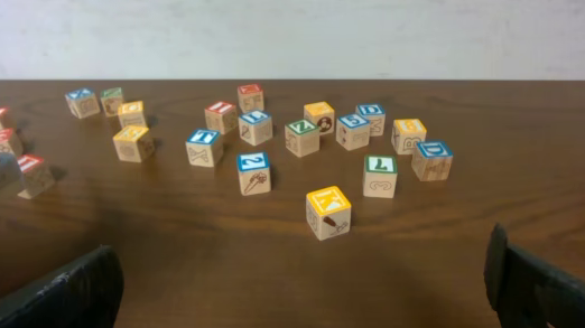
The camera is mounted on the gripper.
How far are the fingers' ends from the cube located at (432, 161)?
A. 20.7 centimetres B. 66.9 centimetres C. 30.6 centimetres D. 45.2 centimetres
Answer: C
What's the distance from the claw tips to the block located at (327, 202)?
A. 21.9 centimetres B. 3.5 centimetres C. 6.5 centimetres D. 11.9 centimetres
Answer: A
